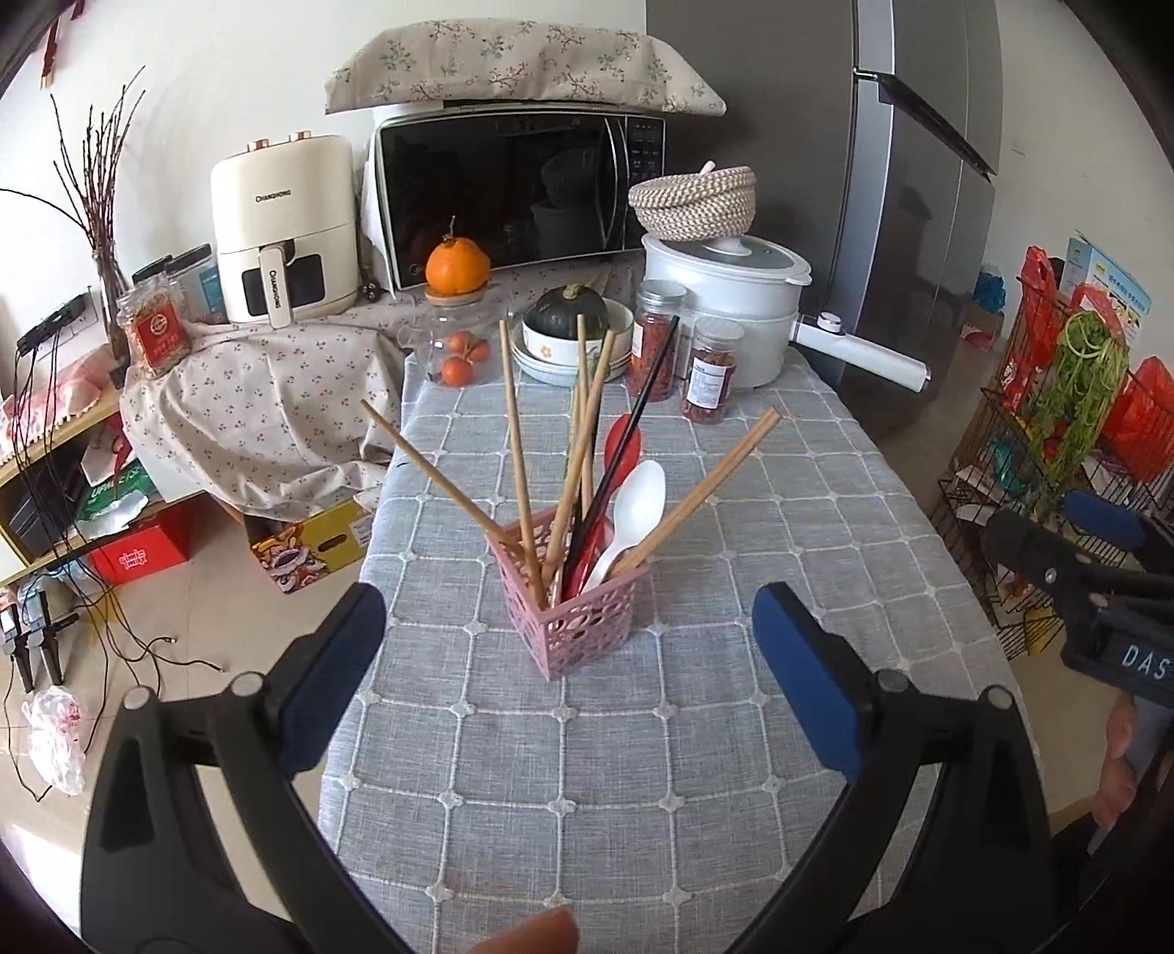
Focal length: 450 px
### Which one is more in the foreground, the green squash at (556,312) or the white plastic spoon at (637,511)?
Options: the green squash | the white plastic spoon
the white plastic spoon

